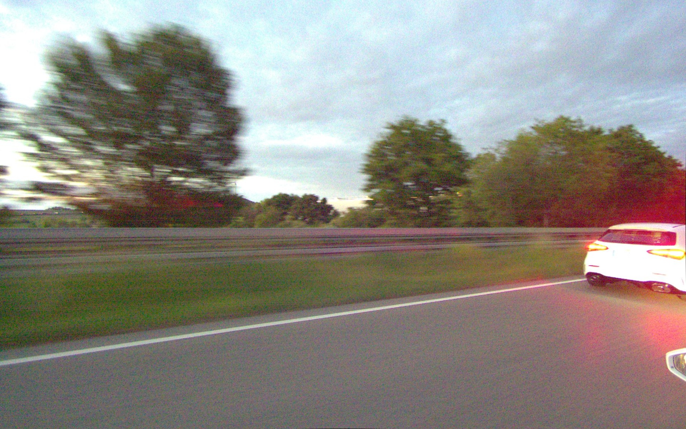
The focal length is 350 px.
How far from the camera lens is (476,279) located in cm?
766

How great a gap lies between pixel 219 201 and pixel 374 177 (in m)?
12.4

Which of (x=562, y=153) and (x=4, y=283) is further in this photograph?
(x=562, y=153)

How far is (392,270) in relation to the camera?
26.2 ft

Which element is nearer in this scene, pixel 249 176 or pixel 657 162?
pixel 249 176

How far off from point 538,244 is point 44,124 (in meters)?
21.0

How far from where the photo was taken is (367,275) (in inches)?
274

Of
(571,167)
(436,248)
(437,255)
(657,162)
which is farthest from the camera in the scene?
(657,162)

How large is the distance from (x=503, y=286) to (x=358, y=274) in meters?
3.16

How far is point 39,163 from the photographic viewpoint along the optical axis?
1526cm

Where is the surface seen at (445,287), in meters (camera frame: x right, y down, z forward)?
(2.00, 1.35, 7.04)

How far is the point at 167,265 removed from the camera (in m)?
6.09

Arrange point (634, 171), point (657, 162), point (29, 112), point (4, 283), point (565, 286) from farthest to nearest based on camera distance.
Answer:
1. point (634, 171)
2. point (657, 162)
3. point (29, 112)
4. point (565, 286)
5. point (4, 283)

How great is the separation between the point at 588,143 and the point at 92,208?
38.3m

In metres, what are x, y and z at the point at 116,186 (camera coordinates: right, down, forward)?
(-11.27, -1.45, 17.29)

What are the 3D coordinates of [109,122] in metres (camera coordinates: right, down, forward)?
(-10.52, -4.03, 15.67)

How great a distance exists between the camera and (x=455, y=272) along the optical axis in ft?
25.7

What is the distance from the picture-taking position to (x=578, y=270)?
6.61m

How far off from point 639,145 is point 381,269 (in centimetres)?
4639

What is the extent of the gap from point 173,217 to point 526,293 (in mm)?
17240

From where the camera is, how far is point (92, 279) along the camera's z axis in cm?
569

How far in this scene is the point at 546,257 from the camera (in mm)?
10387

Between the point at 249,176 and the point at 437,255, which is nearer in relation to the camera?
the point at 437,255
